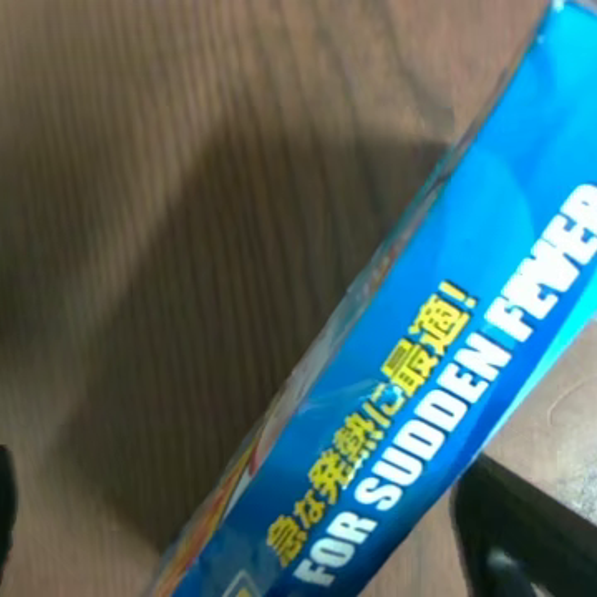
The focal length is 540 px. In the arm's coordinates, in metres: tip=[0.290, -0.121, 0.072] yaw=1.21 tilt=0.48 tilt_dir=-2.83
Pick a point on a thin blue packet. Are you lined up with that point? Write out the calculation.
Thin blue packet: at (576, 181)
Spot straight below the gripper: (232, 493)
Offset right in the image ≈ 0.047 m
Offset up in the image ≈ 0.050 m
Image right, in the arm's axes = (cos(yaw), sin(yaw)) = (cos(1.21), sin(1.21)) = (0.353, 0.936)
Image up, in the arm's axes = (-sin(yaw), cos(yaw)) = (-0.936, 0.353)
Move = offset right * image right + offset up * image up = 0.047 * (0.353, 0.936) + 0.050 * (-0.936, 0.353) = (-0.030, 0.062) m
Target = tip + move = (0.290, -0.121) + (-0.030, 0.062) = (0.260, -0.059) m
Distance to move = sqrt((-0.030)^2 + 0.062^2) = 0.069 m
Lined up (within 0.02 m)? 0.069 >= 0.02, so no
